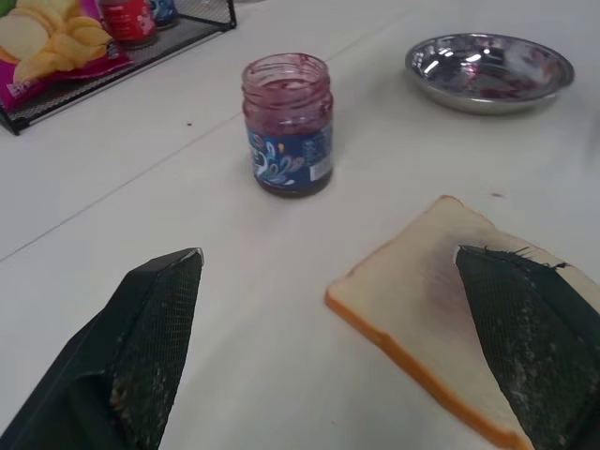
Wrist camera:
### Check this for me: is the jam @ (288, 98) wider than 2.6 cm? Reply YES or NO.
YES

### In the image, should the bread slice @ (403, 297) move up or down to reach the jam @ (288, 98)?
up

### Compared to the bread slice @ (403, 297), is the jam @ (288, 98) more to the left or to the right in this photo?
left

